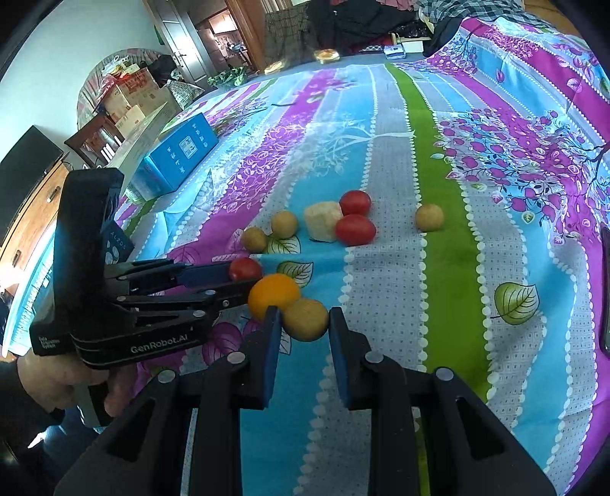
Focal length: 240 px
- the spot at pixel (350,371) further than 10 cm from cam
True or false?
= False.
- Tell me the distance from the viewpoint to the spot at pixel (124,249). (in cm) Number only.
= 26.6
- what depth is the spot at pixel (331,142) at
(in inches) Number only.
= 12.0
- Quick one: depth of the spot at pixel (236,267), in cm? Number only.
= 18.9
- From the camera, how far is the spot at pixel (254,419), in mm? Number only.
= 124
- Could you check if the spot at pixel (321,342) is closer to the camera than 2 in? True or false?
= False.
